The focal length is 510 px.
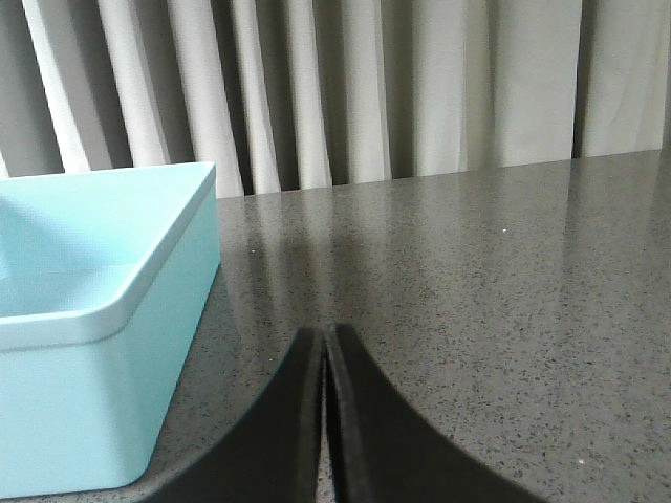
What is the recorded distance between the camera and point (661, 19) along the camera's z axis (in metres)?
0.738

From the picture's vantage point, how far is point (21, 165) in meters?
0.713

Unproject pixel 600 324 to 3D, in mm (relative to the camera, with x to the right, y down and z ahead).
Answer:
(187, 68, 368)

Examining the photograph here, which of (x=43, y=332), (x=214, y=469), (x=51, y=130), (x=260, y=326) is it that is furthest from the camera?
(x=51, y=130)

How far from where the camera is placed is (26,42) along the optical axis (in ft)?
2.257

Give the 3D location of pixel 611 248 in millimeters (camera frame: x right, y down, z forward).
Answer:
(257, 19, 482)

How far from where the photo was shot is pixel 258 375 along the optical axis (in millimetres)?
343

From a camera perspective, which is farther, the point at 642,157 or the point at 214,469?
the point at 642,157

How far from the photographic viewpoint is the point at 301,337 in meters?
0.106

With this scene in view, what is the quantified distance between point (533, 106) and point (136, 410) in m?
0.714

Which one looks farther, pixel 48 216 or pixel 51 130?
pixel 51 130

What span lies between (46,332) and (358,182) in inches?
24.12

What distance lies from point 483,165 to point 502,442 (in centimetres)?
60.2

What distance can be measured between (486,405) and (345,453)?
9.87 inches

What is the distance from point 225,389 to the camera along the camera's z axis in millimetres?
332

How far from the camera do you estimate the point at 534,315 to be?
38.3cm

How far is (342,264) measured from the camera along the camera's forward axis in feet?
1.646

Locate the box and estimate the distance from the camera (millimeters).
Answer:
[101,346], 237 millimeters
